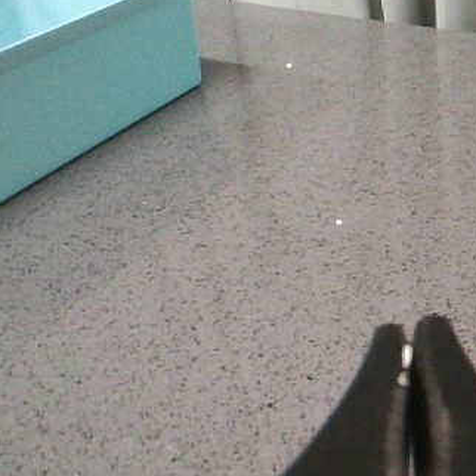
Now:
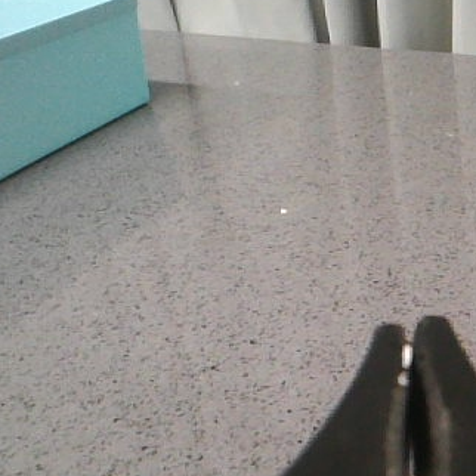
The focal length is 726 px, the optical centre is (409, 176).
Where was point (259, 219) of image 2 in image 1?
[314, 231]
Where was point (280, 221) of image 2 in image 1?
[335, 234]
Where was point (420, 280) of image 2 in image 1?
out of view
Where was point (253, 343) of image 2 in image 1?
[310, 379]
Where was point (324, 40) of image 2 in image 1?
[378, 16]
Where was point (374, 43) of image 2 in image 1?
[430, 22]
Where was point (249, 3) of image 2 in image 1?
out of view
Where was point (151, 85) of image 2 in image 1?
[203, 63]
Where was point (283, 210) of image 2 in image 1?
[338, 221]
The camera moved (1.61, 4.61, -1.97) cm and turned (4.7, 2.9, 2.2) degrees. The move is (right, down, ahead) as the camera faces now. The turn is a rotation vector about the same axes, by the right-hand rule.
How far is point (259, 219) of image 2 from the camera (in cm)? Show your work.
In image 1: (314, 231)
Lens distortion: small
Corrected for the turn = (314, 231) rotated by (-4.7, -2.9, -2.2) degrees = (279, 296)
Disparity in y = 296 - 219 = 77 px
Pixels from centre = 296 - 176 = 120 px
Depth = (focal length * move down - pixels from centre * move ahead) / disparity = (726 * 4.61 - 120 * (-1.97)) / 77 = (3346.86 - (-236.4)) / 77 = 3583.26 / 77 = 46.5 cm
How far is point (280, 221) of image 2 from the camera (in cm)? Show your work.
In image 1: (335, 234)
Lens distortion: small
Corrected for the turn = (335, 234) rotated by (-4.7, -2.9, -2.2) degrees = (300, 299)
Disparity in y = 299 - 221 = 78 px
Pixels from centre = 299 - 176 = 123 px
Depth = (focal length * move down - pixels from centre * move ahead) / disparity = (726 * 4.61 - 123 * (-1.97)) / 78 = (3346.86 - (-242.31)) / 78 = 3589.17 / 78 = 46.0 cm
